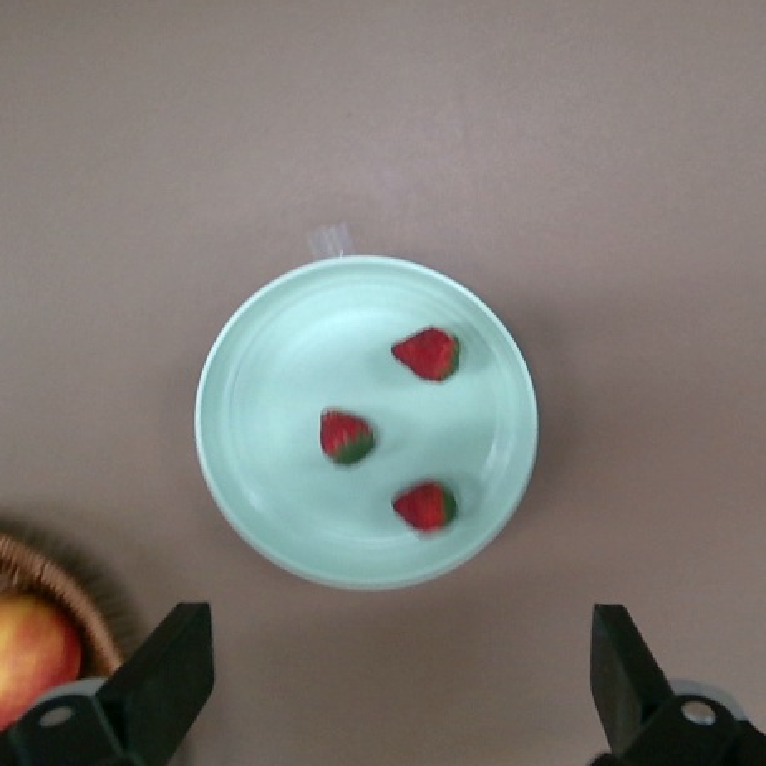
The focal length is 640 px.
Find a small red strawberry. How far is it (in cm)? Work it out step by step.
Pixel: (430, 352)
Opposite edges: (411, 336), (454, 370)
Span in pixels = √((454 − 411)² + (370 − 336)²) = 55 px
Real span ≈ 3.1 cm
Distance = focal length × real span / span in pixels = 640 × 3.1 / 55 = 36.1 cm
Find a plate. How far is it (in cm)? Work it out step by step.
Pixel: (304, 347)
Opposite edges: (196, 421), (536, 421)
Span in pixels = 536 − 196 = 340 px
Real span ≈ 19.7 cm
Distance = focal length × real span / span in pixels = 640 × 19.7 / 340 = 37.1 cm
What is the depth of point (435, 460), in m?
0.399
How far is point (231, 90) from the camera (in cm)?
36.2
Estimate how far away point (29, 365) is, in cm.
38.6
